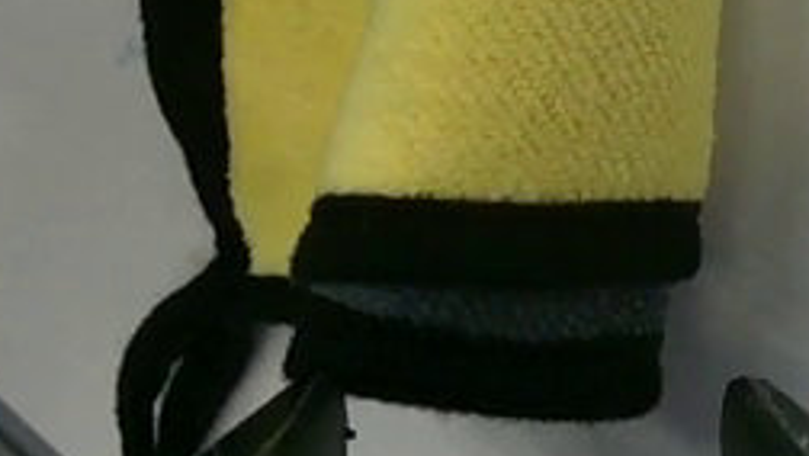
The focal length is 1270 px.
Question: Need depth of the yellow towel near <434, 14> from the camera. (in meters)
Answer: About 0.138 m.

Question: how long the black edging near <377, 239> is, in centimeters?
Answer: About 4.5 cm.

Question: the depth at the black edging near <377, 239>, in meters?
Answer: About 0.138 m.

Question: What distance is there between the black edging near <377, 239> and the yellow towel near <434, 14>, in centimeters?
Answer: About 2.5 cm.

